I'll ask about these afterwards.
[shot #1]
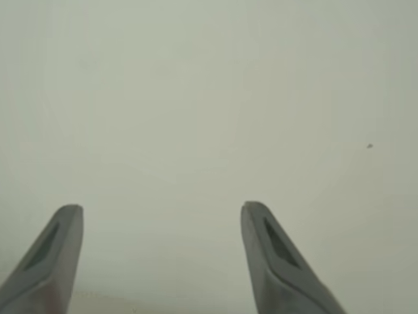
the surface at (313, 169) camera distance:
49.4 cm
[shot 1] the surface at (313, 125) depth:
48.4 cm
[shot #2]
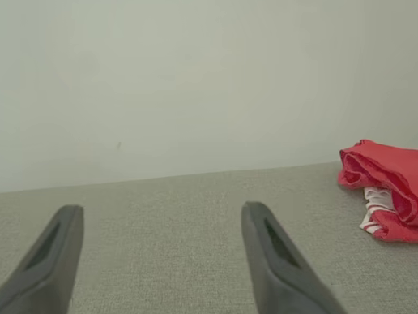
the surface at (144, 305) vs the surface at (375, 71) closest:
the surface at (144, 305)
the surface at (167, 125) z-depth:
64.4 cm
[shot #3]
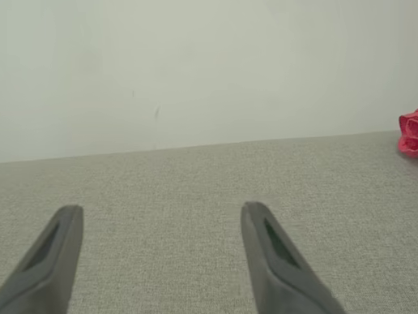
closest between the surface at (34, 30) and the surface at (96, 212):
the surface at (96, 212)
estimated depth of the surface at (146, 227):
31.4 cm
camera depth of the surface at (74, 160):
47.6 cm
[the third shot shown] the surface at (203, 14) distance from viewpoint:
58.8 cm
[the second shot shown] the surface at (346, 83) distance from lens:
62.9 cm
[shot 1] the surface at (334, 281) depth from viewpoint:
52.3 cm
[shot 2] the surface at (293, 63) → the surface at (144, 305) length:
45.6 cm
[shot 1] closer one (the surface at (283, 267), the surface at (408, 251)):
the surface at (283, 267)
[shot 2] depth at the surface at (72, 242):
9.6 cm
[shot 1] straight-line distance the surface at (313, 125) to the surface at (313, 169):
5.4 cm
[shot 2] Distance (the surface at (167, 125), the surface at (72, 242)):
55.3 cm
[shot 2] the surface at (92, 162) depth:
66.0 cm
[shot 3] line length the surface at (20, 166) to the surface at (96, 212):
19.5 cm
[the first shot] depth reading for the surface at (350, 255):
51.5 cm
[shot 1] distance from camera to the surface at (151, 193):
50.9 cm
